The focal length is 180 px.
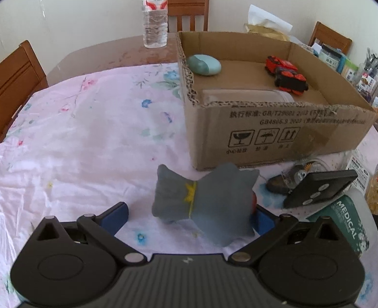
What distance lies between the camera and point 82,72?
1.098 ft

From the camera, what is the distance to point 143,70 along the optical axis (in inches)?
11.86

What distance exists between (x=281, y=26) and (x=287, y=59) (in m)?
0.146

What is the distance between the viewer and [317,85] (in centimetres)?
25.1

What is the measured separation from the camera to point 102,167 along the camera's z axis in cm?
17.0

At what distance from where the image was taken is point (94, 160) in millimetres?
174

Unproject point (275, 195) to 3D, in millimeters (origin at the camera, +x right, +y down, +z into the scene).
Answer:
(82, 39, 155)

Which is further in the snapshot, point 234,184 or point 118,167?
point 118,167

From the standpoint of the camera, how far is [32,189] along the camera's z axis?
0.481 feet

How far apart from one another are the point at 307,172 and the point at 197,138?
124 mm

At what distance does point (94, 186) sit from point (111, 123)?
0.295 feet

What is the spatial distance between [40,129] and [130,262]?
27.2 centimetres

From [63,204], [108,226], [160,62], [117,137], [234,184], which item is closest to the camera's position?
[108,226]

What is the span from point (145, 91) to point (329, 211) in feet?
0.884

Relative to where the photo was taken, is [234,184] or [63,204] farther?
[63,204]

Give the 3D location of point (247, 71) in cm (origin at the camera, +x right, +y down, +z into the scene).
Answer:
(10.3, -14.6, 28.7)

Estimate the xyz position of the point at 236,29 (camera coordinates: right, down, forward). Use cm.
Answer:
(33.8, -88.9, 104.1)

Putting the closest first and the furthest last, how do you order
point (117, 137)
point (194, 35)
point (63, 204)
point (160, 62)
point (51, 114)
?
point (63, 204) → point (117, 137) → point (51, 114) → point (194, 35) → point (160, 62)

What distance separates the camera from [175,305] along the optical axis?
0.119ft

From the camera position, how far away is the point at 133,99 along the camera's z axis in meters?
0.245

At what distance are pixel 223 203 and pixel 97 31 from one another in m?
1.326

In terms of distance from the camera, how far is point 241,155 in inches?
6.20

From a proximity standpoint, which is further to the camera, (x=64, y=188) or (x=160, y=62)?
(x=160, y=62)
